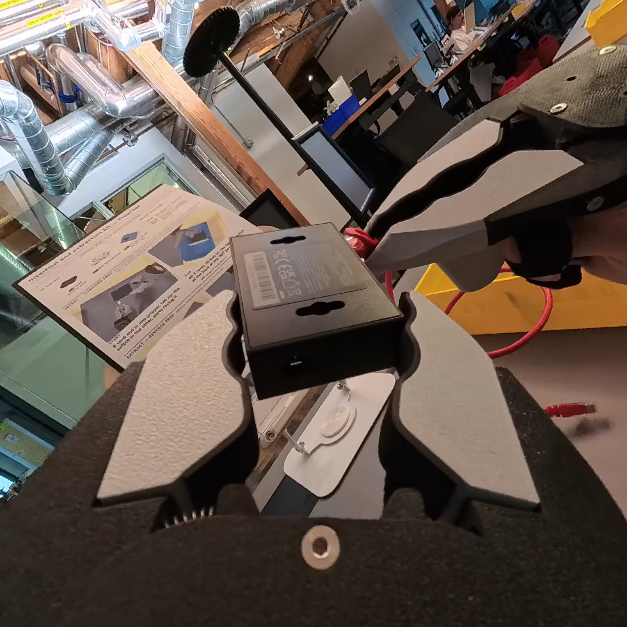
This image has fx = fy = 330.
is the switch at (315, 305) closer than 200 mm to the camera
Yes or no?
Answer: yes
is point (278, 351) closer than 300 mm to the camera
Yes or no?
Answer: yes
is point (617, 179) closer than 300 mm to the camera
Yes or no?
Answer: yes
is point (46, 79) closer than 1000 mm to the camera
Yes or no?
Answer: no
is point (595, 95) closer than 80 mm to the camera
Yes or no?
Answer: no
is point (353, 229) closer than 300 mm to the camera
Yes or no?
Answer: yes
